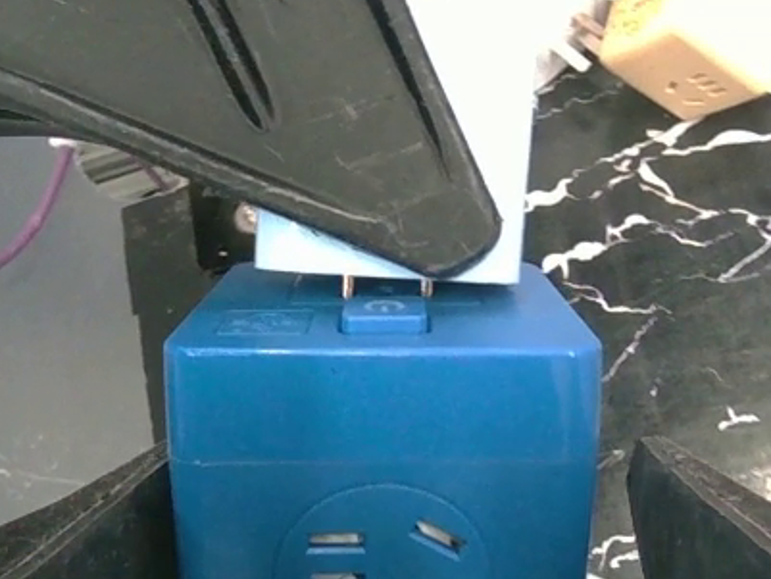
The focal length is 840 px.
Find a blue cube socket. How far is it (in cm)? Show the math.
Position in the image: (385, 412)
Endpoints: (174, 493), (593, 493)
Size in pixels = 593 − 174 = 419 px
Real size ≈ 5.7 cm
Depth = focal length × real size / size in pixels = 840 × 5.7 / 419 = 11.4 cm
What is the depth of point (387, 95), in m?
0.11
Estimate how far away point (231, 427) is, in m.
0.11
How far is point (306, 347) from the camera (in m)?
0.11
